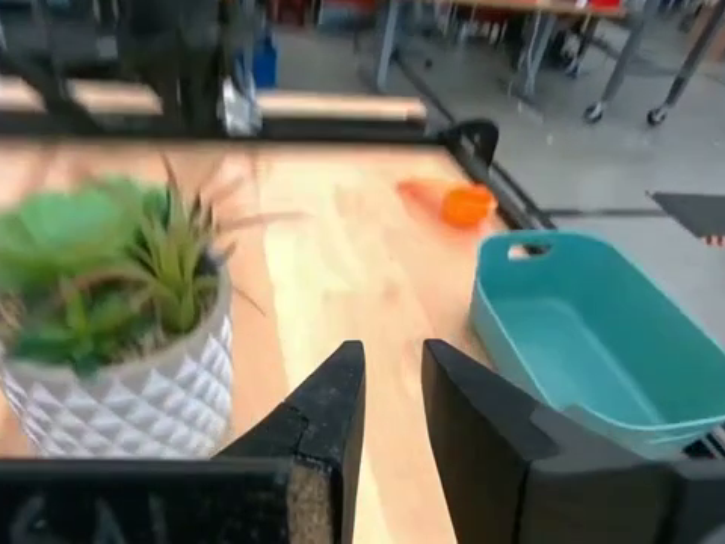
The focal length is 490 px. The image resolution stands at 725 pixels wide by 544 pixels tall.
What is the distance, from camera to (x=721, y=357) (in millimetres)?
361

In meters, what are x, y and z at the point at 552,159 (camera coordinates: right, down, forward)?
(1.066, -0.634, 2.792)

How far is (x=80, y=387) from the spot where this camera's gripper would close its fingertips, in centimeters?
17.5

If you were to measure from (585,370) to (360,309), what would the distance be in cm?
20.4

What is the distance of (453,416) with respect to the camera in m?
0.083

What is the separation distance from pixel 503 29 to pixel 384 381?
14.560ft

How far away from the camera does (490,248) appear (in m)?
0.440

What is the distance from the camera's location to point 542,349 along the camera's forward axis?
445 millimetres

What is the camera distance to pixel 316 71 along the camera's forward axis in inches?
122.78

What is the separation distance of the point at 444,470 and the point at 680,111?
4597 mm

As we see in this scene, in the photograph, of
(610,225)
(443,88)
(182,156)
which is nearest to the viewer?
(182,156)

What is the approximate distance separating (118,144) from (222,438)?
0.445 meters

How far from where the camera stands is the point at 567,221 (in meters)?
2.305

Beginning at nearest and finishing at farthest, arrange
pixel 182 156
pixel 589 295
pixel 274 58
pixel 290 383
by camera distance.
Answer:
pixel 290 383
pixel 589 295
pixel 182 156
pixel 274 58

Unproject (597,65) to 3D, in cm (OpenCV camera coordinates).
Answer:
(195.1, -171.5, 412.4)

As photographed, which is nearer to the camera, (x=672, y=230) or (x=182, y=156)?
(x=182, y=156)

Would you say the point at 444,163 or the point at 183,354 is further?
the point at 444,163

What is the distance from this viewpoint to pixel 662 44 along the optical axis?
419.8 cm

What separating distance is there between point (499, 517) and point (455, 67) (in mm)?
4084

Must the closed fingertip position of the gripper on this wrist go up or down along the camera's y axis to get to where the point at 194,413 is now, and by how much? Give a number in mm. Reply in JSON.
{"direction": "down", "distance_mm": 61}

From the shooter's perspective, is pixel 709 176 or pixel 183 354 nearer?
pixel 183 354

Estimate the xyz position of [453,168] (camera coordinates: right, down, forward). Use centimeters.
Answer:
(13.0, -14.8, 70.4)

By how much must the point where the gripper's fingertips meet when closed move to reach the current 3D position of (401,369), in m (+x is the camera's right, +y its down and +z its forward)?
(0.026, 0.062, 0.298)

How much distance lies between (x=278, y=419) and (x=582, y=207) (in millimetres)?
2618

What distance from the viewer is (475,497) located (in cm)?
7.5

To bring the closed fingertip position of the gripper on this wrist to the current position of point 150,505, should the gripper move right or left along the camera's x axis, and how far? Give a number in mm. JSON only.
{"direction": "left", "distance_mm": 21}

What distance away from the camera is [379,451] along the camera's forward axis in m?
0.346
